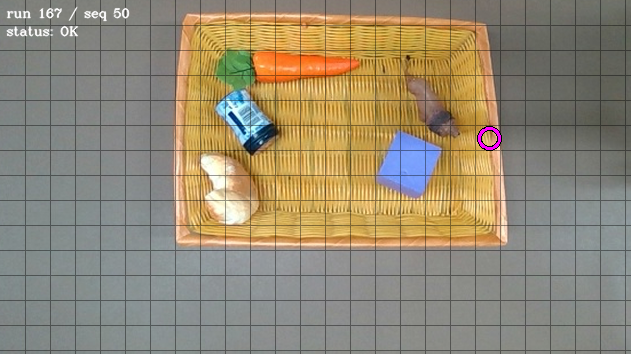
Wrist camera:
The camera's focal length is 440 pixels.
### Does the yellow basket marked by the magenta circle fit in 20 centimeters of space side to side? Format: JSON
{"answer": false}

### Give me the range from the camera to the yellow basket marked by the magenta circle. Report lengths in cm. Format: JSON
{"answer_cm": 54.7}

